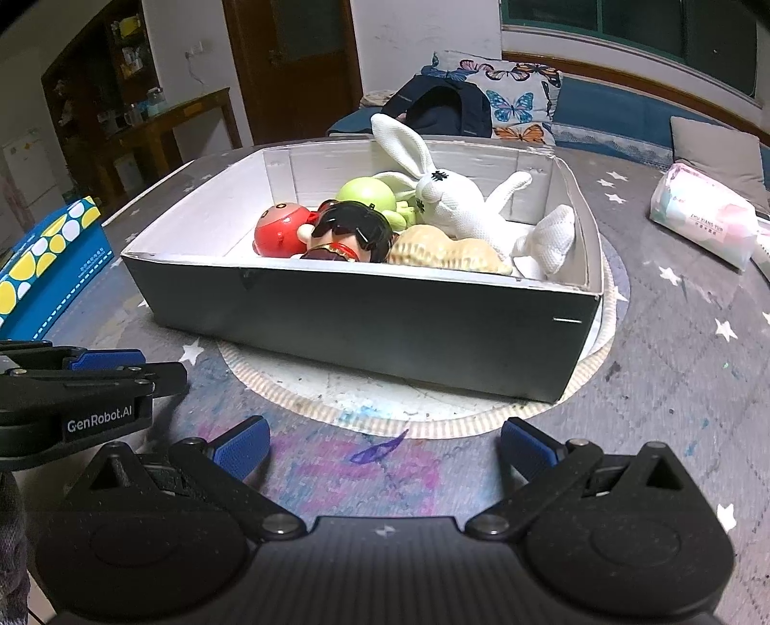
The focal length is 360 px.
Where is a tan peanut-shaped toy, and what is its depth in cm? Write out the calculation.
Location: (421, 246)
Endpoints: (395, 243), (497, 252)
Size in the image = √((497 − 395)² + (252 − 243)²) = 102 px
True size ≈ 6.0 cm
Depth = focal length × true size ÷ size in the image = 360 × 6.0 ÷ 102 = 21.2 cm
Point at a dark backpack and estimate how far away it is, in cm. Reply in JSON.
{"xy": [437, 105], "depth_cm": 108.5}
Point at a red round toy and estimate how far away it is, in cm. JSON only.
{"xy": [276, 239], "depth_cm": 23.4}
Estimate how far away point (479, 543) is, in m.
0.050
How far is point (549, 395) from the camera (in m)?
0.160
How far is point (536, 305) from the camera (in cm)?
12.6
